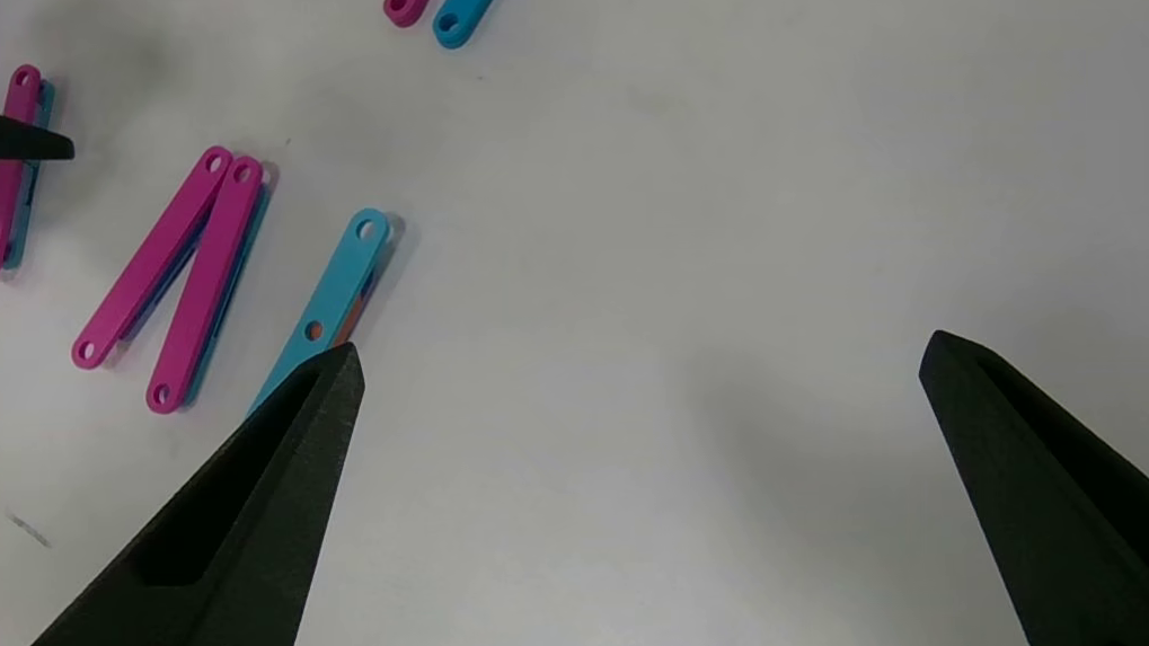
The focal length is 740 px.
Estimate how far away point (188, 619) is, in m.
0.074
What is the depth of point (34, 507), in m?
0.364
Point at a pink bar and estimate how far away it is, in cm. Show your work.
Location: (167, 239)
Edge pixels: (80, 366), (228, 151)
Apparent size = √((228 − 80)² + (366 − 151)²) = 261 px
True size ≈ 12.9 cm
Depth = focal length × true size / apparent size = 740 × 12.9 / 261 = 36.6 cm
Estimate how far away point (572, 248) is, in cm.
30.6
